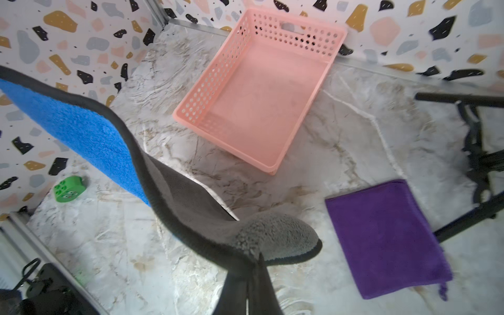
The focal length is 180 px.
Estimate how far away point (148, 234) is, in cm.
40.0
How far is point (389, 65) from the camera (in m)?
0.434
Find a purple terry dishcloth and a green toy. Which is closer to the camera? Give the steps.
Purple terry dishcloth: at (392, 251), depth ≈ 30.5 cm
Green toy: at (69, 188), depth ≈ 43.5 cm
Comparison: 30.5 < 43.5
Closer: purple terry dishcloth
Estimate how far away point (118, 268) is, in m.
0.388
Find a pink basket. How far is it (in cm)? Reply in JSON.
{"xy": [245, 105], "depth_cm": 45.5}
